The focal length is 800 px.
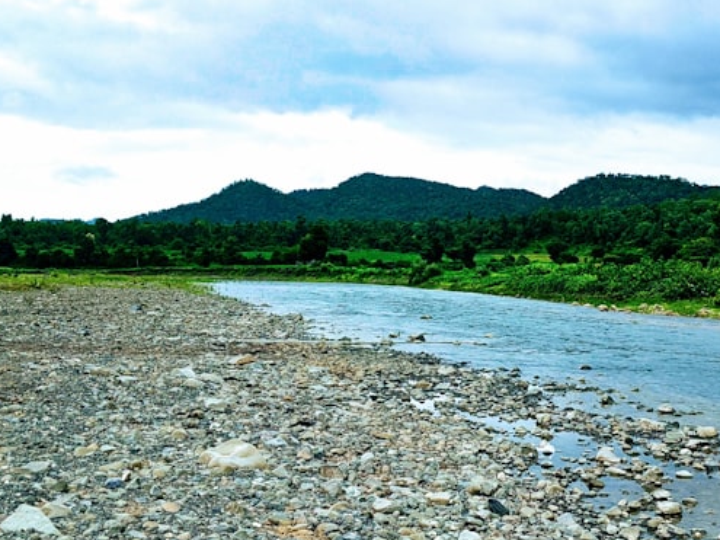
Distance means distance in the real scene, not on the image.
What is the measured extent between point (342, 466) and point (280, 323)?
3059 centimetres

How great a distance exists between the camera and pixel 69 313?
138 ft

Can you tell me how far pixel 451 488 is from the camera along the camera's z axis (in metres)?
11.4

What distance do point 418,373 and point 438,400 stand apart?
474cm

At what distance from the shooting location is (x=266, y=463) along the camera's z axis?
12076 millimetres

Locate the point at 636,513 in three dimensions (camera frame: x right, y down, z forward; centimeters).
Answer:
(383, 337, 1084)

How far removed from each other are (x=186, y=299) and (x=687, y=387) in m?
48.0

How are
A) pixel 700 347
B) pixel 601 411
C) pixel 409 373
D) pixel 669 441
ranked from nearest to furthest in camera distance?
pixel 669 441 → pixel 601 411 → pixel 409 373 → pixel 700 347

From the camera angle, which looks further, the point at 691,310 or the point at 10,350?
the point at 691,310

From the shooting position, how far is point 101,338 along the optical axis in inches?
1197

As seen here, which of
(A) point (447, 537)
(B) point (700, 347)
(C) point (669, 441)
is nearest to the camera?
(A) point (447, 537)

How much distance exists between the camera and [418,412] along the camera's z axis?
1753 cm

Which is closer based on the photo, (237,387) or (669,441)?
(669,441)

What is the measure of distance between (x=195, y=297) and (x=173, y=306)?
561 inches

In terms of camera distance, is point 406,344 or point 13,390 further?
point 406,344

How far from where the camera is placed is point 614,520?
34.5ft

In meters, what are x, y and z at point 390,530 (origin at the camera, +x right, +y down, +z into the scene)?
(0.38, 3.07, 9.48)

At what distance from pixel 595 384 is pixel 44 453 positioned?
1556 cm

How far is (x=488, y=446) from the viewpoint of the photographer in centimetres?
1448

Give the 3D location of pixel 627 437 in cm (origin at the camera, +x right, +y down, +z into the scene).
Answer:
(527, 329, 1537)

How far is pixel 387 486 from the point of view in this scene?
11.3 metres

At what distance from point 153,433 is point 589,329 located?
32.1 metres

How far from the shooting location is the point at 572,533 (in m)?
9.81
